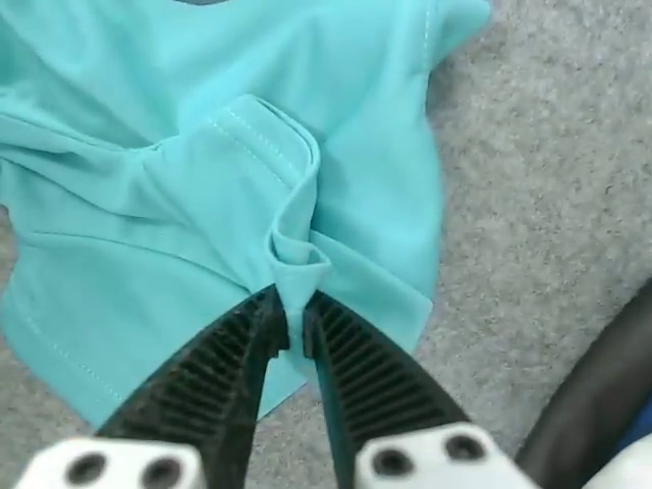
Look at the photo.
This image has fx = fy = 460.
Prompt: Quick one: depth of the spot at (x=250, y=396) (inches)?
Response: 4 in

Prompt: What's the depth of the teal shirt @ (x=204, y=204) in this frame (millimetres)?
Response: 167 mm

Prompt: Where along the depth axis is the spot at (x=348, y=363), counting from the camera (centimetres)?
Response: 10 cm

